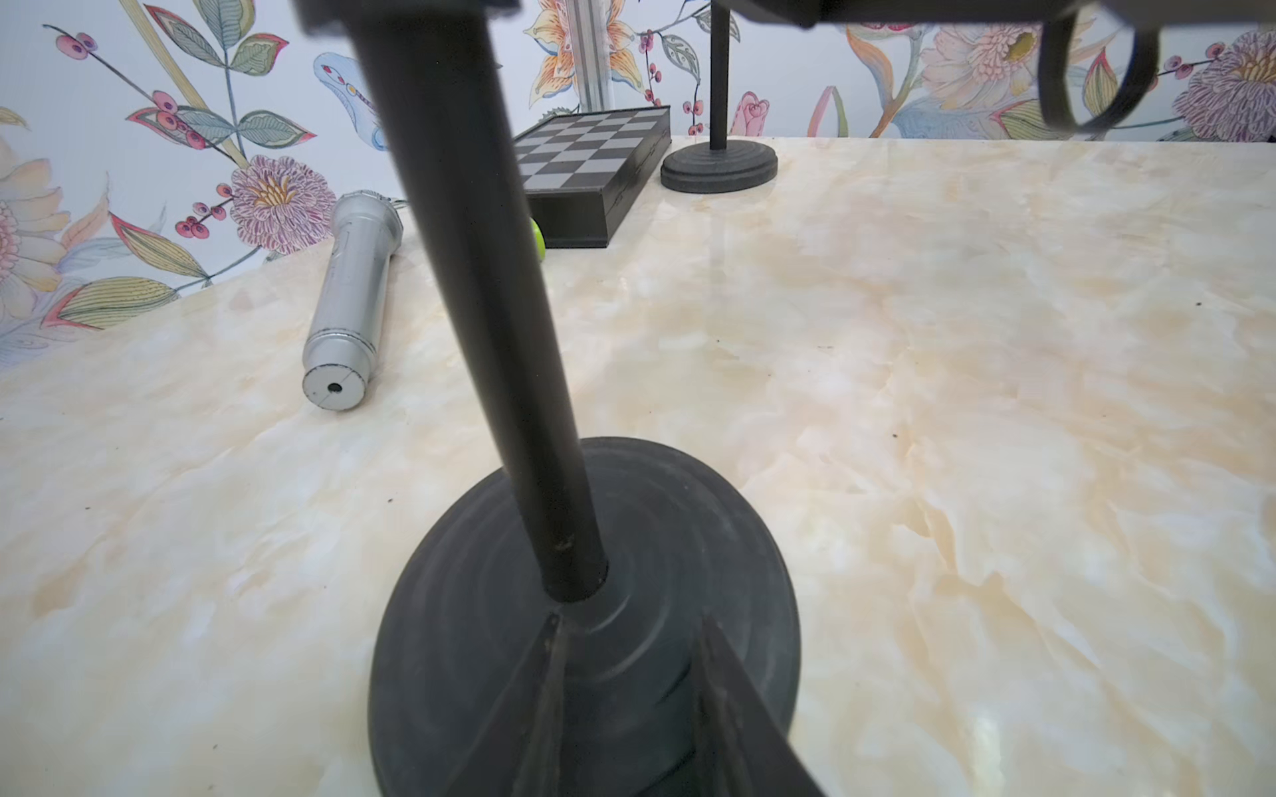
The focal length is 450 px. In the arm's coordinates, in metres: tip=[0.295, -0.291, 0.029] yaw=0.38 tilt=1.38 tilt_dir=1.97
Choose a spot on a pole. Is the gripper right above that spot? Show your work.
Pole: at (440, 139)
Spot straight below the gripper: (634, 650)
Gap right in the image ~ -0.012 m
Gap up in the image ~ 0.010 m
Image right, in the arm's axes = (cos(yaw), sin(yaw)) = (cos(0.38), sin(0.38)) = (0.929, 0.371)
Image up, in the arm's axes = (-sin(yaw), cos(yaw)) = (-0.371, 0.929)
Move = gap right * image right + gap up * image up = -0.012 * (0.929, 0.371) + 0.010 * (-0.371, 0.929) = (-0.015, 0.005) m
Goal = tip + move = (0.295, -0.291) + (-0.015, 0.005) = (0.280, -0.286) m
Length of the move = sqrt((-0.015)**2 + 0.005**2) = 0.016 m
Lined up (within 0.02 m)? 0.016 < 0.02, so yes
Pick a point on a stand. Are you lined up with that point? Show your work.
Stand: at (715, 167)
Spot straight below the gripper: (634, 650)
Gap right in the image ~ 0.078 m
Gap up in the image ~ 0.395 m
Image right, in the arm's axes = (cos(yaw), sin(yaw)) = (cos(0.38), sin(0.38)) = (0.929, 0.371)
Image up, in the arm's axes = (-sin(yaw), cos(yaw)) = (-0.371, 0.929)
Move = gap right * image right + gap up * image up = 0.078 * (0.929, 0.371) + 0.395 * (-0.371, 0.929) = (-0.074, 0.396) m
Goal = tip + move = (0.295, -0.291) + (-0.074, 0.396) = (0.221, 0.105) m
Length of the move = sqrt((-0.074)**2 + 0.396**2) = 0.403 m
Lined up (within 0.02 m)? 0.403 >= 0.02, so no
